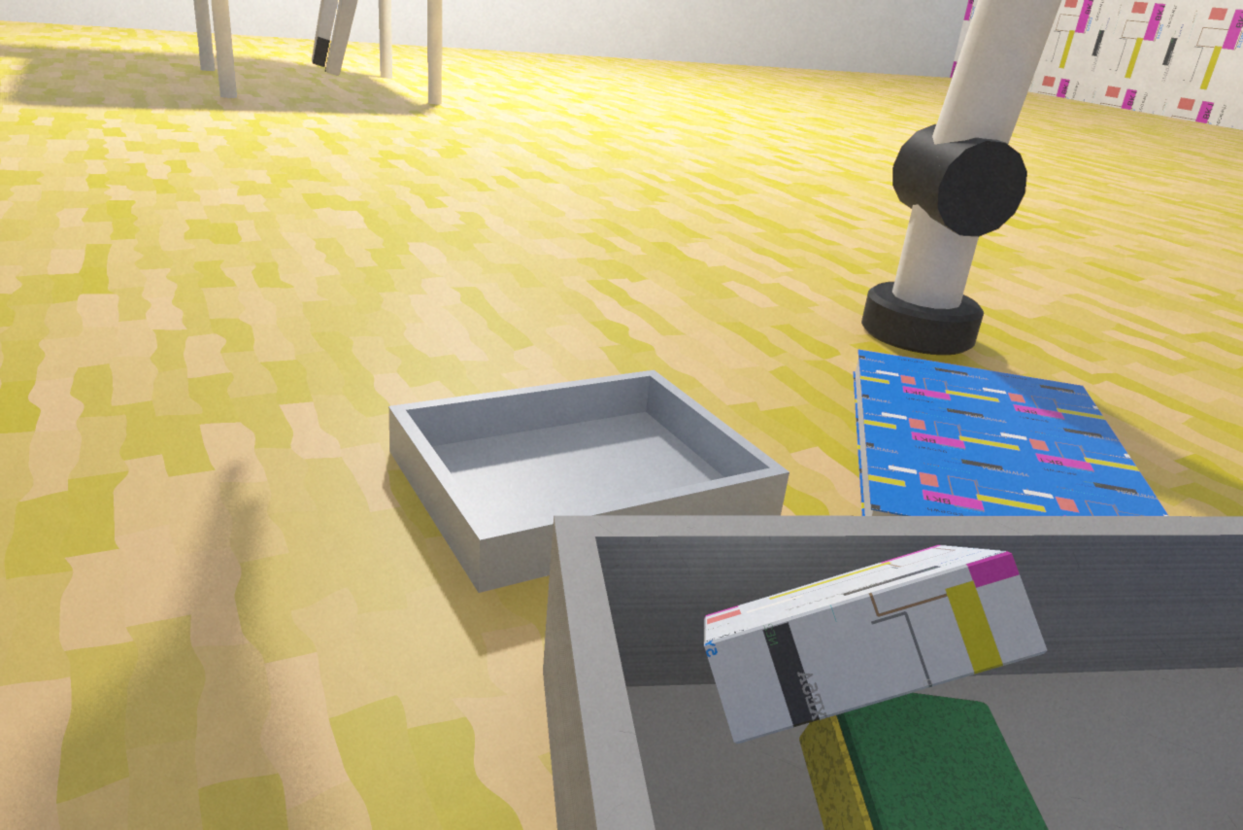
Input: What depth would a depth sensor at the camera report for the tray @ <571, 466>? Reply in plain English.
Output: Somewhere near 20.1 inches.
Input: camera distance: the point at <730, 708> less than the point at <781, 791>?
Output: Yes
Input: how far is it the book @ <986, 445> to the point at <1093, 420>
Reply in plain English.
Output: Roughly 4.3 inches.
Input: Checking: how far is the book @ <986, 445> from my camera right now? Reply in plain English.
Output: Approximately 21.7 inches.
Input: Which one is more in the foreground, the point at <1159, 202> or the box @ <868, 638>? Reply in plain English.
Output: The nearer one is the box @ <868, 638>.
